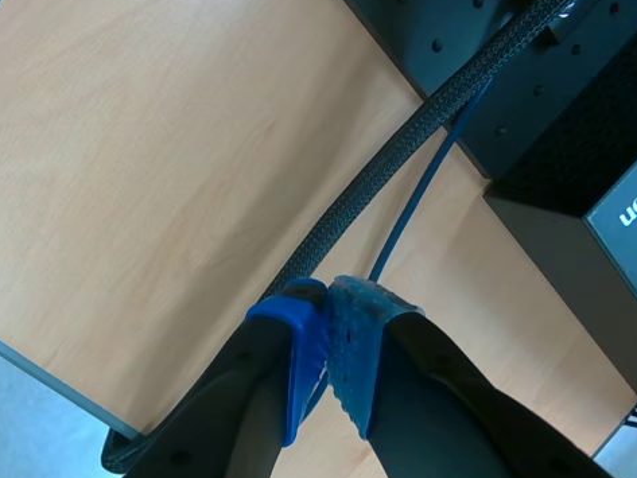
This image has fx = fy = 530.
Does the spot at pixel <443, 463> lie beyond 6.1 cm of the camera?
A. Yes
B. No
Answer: A
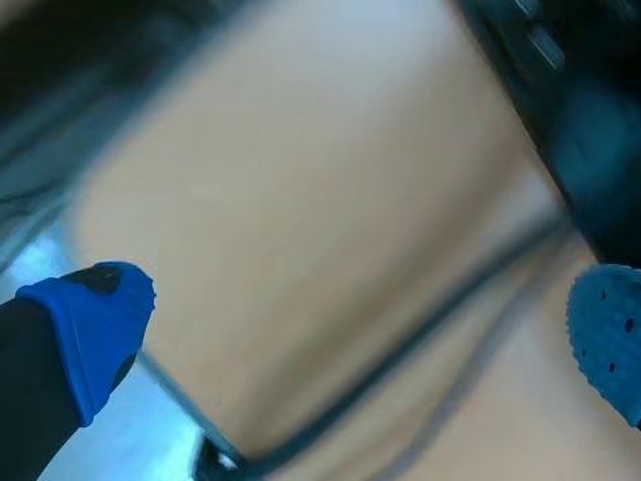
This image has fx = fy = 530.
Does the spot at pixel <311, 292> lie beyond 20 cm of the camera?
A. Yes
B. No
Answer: A
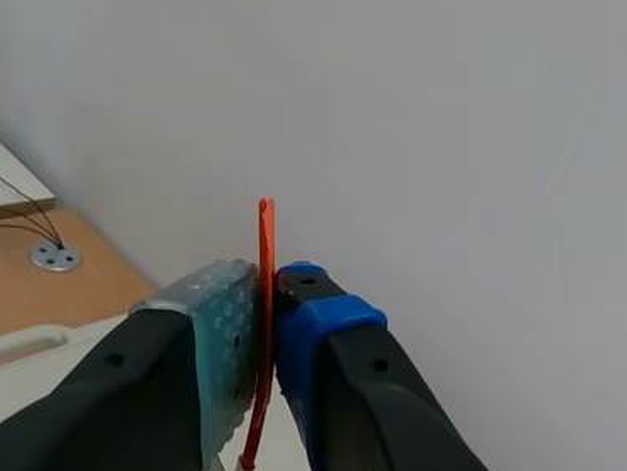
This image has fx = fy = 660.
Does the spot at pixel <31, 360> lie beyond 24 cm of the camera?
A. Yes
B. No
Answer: A
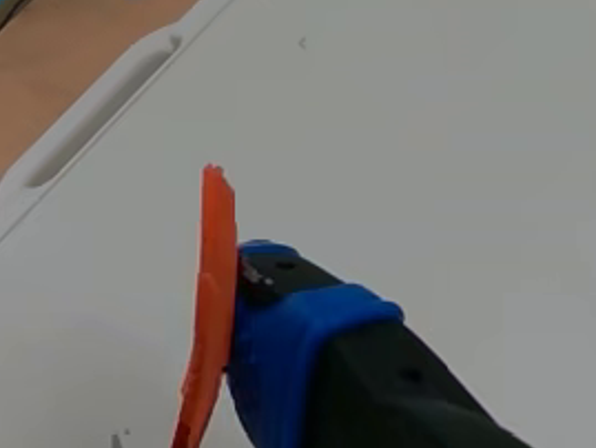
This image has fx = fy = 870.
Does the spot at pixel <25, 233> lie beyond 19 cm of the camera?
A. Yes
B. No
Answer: A
